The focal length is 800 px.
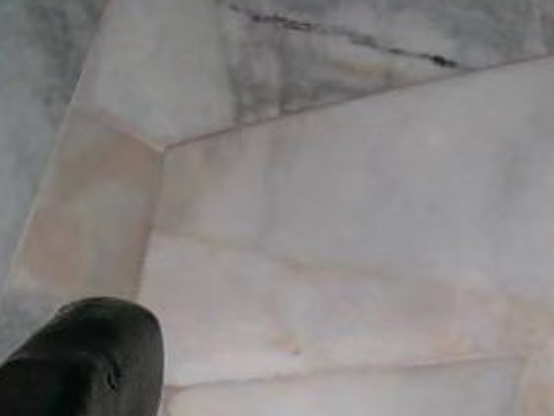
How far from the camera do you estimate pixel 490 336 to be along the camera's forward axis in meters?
0.650

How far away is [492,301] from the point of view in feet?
2.147

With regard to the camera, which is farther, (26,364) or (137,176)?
(137,176)

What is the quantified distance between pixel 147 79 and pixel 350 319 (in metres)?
0.300

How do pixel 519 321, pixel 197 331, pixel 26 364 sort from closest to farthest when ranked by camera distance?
pixel 26 364 → pixel 519 321 → pixel 197 331

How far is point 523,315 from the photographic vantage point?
2.119 ft

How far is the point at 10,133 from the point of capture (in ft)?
2.675

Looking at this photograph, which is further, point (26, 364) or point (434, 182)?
point (434, 182)

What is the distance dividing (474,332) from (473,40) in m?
0.252

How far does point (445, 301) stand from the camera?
665 millimetres

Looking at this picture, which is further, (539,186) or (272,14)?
(272,14)

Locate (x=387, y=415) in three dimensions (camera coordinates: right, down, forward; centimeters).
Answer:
(9.5, 17.8, 66.4)

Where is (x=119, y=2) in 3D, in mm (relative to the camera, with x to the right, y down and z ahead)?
(-149, -195, 797)

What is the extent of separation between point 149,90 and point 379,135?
0.227 meters

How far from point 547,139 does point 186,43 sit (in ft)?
1.122

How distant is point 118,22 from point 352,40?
232 millimetres

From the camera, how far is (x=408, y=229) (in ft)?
2.243

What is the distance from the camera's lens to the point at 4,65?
2.720ft

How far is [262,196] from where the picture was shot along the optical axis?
727 mm

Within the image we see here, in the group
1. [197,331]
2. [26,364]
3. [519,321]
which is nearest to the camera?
[26,364]

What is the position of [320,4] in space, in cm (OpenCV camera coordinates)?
(4.1, -18.1, 73.6)

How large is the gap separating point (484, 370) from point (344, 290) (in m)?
0.139

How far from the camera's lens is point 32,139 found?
806 millimetres
